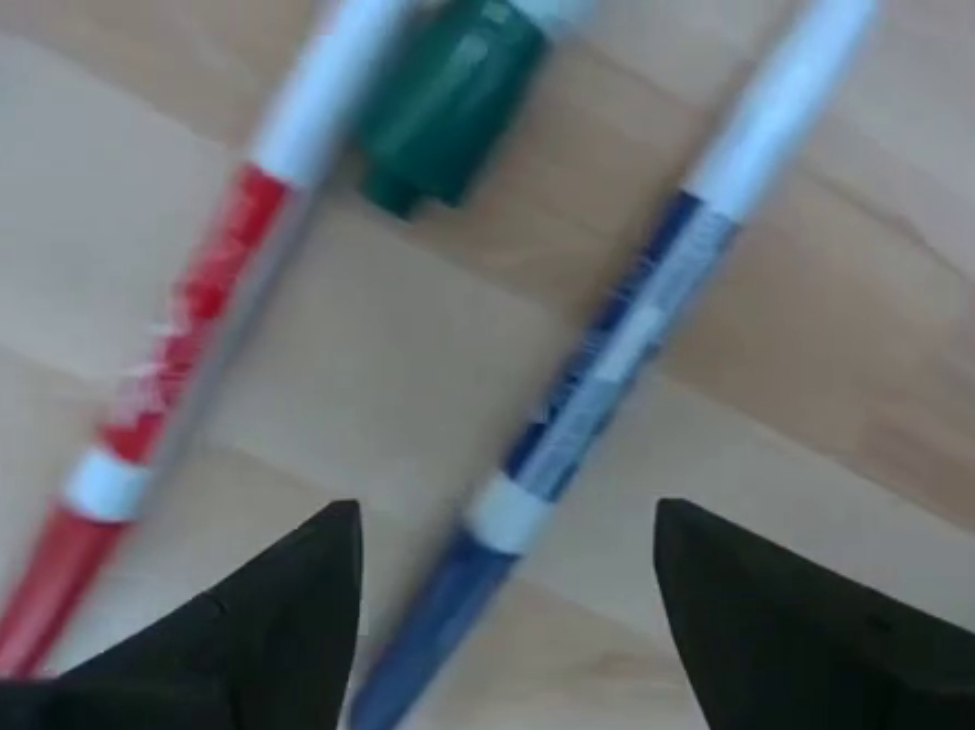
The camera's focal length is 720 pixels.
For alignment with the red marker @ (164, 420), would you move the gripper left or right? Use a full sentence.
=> With the gripper as reference, the red marker @ (164, 420) sits to the left.
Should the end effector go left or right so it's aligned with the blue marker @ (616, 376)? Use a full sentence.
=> In the photo, the blue marker @ (616, 376) is found to the right of the gripper.
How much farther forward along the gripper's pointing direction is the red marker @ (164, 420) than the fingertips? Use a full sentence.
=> The red marker @ (164, 420) lies ahead of the gripper tips, along the gripper axis, by 0.2 inches.
